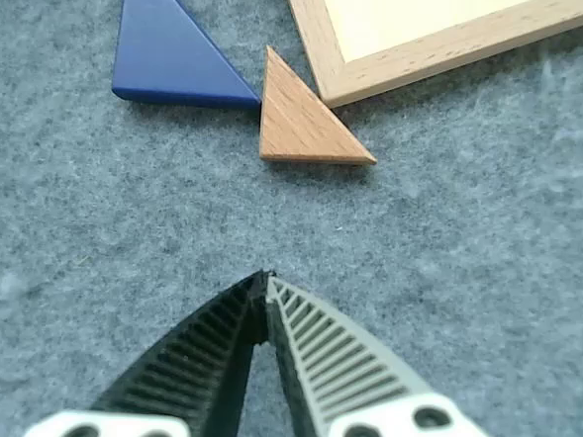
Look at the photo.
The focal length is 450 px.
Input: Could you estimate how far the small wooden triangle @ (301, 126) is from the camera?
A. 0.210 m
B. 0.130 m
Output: B. 0.130 m
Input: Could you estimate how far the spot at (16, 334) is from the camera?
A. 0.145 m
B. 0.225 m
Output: A. 0.145 m
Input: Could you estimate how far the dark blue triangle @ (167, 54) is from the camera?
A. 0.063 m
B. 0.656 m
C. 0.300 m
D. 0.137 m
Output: D. 0.137 m
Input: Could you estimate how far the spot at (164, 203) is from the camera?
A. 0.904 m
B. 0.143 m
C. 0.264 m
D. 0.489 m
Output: B. 0.143 m
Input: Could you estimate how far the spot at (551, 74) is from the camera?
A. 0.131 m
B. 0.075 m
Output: A. 0.131 m
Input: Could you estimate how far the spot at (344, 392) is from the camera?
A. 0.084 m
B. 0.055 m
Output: A. 0.084 m
